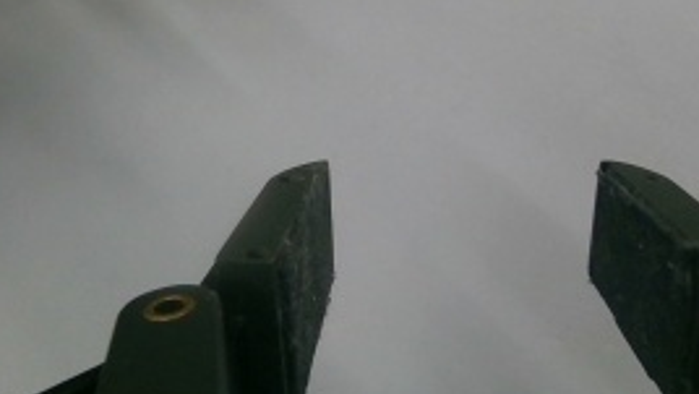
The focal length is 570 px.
Pixel (87, 16) has a depth from the camera of 28.9 cm.
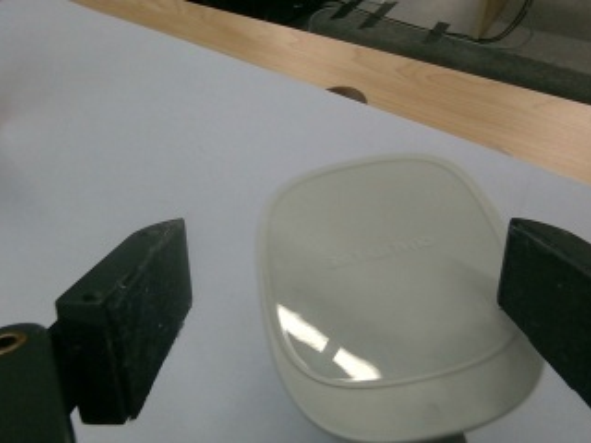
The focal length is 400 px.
Pixel (446, 37) has a depth from the camera of 144.0 cm.
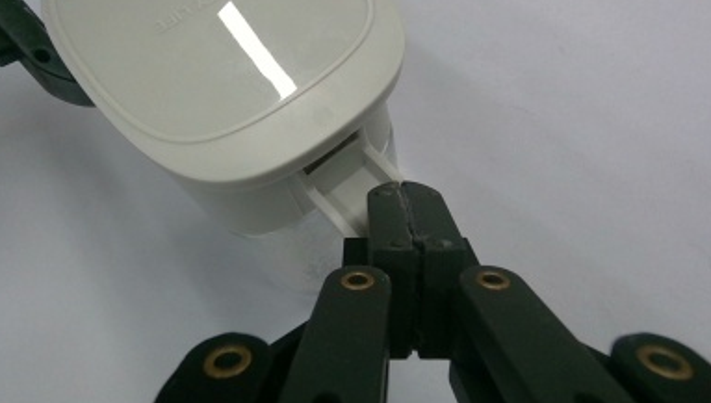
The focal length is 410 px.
Pixel (416, 262) has a depth from the camera of 8.0 cm.
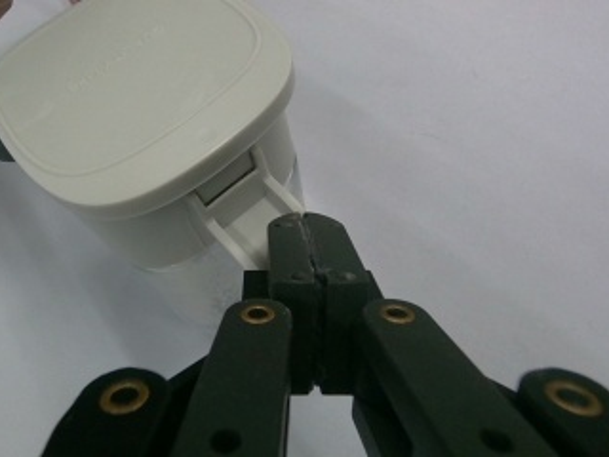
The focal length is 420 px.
Pixel (288, 117) has a depth from the camera of 24.9 cm.
